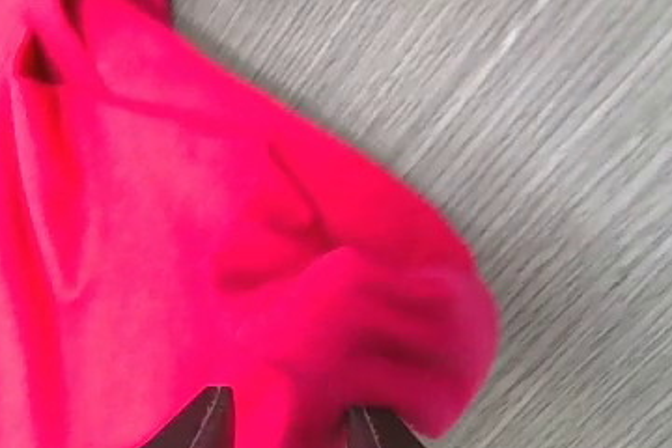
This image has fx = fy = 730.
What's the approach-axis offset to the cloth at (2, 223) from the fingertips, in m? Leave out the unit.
0.085
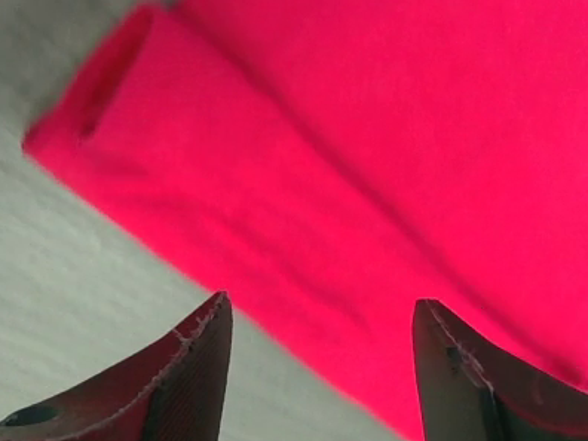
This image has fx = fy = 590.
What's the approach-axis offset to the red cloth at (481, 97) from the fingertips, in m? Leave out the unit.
0.144
